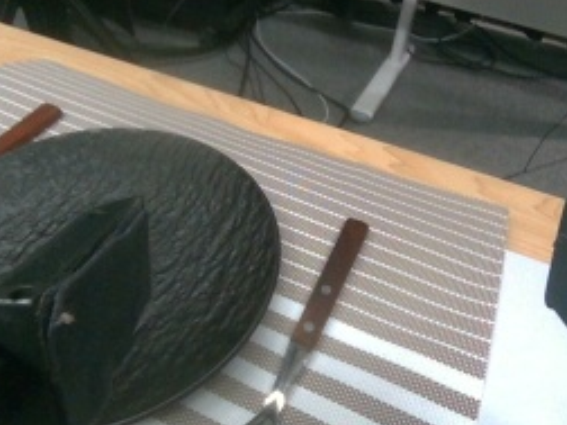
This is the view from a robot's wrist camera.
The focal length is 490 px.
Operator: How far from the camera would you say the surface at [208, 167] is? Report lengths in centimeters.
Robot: 33.0 centimeters
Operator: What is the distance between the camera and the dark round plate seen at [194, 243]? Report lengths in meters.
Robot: 0.298 meters
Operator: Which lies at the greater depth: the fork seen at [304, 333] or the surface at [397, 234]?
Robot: the surface at [397, 234]
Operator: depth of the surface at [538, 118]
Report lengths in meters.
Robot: 1.537 meters
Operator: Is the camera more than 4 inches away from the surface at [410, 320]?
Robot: yes
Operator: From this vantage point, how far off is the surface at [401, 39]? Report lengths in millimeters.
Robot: 1583 millimeters
